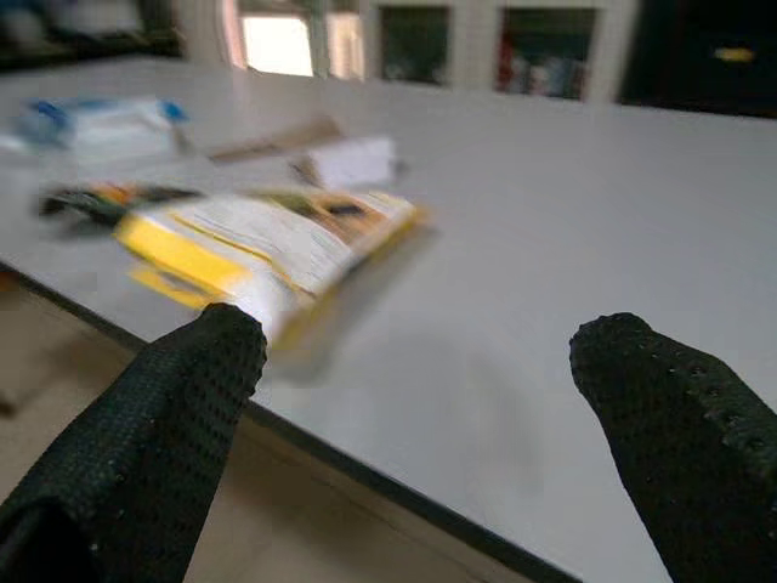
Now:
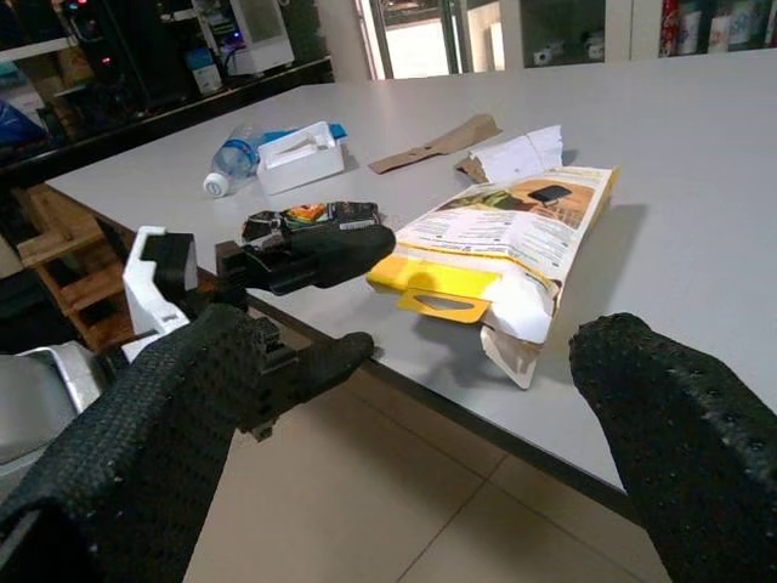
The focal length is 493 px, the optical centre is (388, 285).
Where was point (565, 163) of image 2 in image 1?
[397, 177]
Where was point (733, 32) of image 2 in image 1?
[549, 82]
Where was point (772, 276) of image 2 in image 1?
[545, 292]
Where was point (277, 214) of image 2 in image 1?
[86, 194]
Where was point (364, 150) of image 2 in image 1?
[202, 136]
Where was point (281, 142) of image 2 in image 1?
[102, 114]
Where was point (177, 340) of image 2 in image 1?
on the gripper
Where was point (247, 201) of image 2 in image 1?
[51, 174]
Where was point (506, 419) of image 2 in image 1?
[302, 421]
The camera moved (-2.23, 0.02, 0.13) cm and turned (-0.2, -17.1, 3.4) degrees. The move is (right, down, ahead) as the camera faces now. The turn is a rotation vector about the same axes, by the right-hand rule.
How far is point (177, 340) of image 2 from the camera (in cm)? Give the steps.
In image 1: it moves with the camera, so can't triangulate
Depth ≈ 7.8 cm
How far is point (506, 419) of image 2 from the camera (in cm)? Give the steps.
In image 1: (302, 421)
Lens distortion: small
With the camera's turn undone = (302, 421) rotated by (0.2, 17.1, -3.4) degrees = (458, 419)
Shift in x = 458 − 506 = -48 px
Pixels from centre = 458 − 388 = 70 px
Depth = (focal length × move right − pixels from centre × move ahead) ÷ shift = (493 × (-2.23) − 70 × 0.13) ÷ (-48) = (-1099.39 − 9.1) ÷ (-48) = -1108.49 ÷ (-48) = 23.1 cm
